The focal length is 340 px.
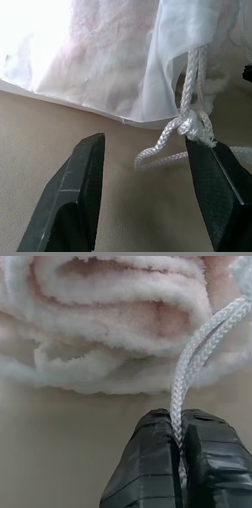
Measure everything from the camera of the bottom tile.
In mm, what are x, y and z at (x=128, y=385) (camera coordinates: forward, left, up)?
(125, -1, -1)

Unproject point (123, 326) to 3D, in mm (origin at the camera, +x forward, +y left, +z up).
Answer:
(106, 1, 17)

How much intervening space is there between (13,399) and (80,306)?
6.2cm

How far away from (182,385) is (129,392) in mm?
42

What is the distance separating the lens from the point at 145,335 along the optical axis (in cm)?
10.8

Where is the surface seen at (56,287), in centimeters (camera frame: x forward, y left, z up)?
(9.8, 2.0, 2.7)

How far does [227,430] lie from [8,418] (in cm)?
9.6

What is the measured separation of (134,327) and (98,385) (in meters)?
0.029

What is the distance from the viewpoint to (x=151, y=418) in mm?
84

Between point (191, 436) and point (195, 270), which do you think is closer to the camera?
point (191, 436)

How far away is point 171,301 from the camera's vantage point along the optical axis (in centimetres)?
10.4

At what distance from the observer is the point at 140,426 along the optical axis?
8.2 centimetres

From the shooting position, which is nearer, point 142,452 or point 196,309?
point 142,452

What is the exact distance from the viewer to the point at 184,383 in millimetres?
88

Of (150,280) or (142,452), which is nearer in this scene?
(142,452)

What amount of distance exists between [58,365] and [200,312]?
0.051 metres

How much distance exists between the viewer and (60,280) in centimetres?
9.8

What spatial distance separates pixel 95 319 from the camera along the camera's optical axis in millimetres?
104

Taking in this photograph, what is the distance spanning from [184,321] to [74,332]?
0.116 ft

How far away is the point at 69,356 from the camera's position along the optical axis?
0.118 metres

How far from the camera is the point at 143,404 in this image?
0.429ft
